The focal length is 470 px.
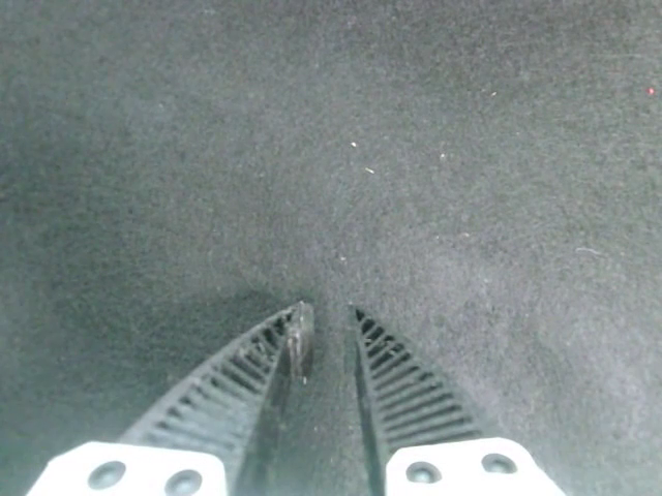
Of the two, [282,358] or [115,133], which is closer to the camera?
[282,358]

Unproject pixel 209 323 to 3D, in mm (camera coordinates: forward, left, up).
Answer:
(141, 35, -25)

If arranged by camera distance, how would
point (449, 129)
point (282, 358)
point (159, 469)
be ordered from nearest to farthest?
point (159, 469)
point (282, 358)
point (449, 129)

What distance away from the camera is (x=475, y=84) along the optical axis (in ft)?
0.504

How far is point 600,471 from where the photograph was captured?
5.35 inches

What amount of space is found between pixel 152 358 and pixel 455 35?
5.54 inches

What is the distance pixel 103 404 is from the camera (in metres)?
0.140

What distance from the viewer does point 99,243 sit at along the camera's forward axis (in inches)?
5.84

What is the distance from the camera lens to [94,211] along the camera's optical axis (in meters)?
0.152

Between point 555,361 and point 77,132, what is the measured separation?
0.168 metres

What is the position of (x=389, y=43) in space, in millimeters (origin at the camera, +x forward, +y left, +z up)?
(156, -21, 65)

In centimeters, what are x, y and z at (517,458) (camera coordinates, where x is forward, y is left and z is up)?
(7.9, -3.2, -3.6)

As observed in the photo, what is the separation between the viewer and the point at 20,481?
0.140 metres

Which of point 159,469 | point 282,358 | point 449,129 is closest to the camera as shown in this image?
point 159,469

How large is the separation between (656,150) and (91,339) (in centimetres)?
18.6

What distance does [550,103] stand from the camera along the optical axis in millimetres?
152

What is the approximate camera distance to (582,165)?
149mm

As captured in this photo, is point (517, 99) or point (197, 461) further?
point (517, 99)

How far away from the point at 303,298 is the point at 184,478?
0.242ft

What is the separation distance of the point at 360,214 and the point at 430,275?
0.029m

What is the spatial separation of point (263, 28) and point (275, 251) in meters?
0.076

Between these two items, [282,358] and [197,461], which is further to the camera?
[282,358]

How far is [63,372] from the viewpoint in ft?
0.466
